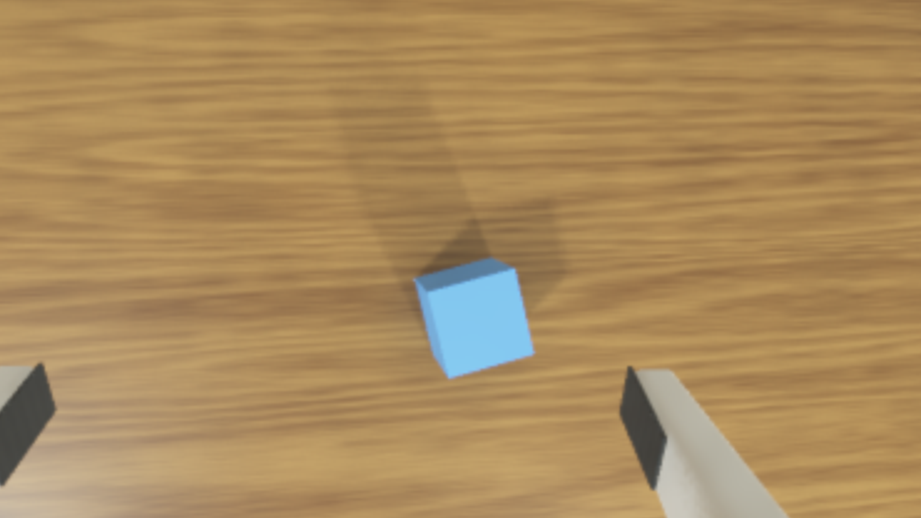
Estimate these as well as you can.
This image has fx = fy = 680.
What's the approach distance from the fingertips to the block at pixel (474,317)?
Still 13 centimetres.
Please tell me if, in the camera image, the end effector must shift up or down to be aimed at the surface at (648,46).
Up, as the camera sees it.
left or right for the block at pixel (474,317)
Right, as far as I can tell.
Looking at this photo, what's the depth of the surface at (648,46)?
Roughly 28 centimetres.
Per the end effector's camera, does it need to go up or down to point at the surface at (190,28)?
Go up to aim at the surface at (190,28).
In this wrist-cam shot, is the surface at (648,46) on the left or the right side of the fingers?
Easy: right.
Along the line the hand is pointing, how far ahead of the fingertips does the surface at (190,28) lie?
Something like 19 centimetres.
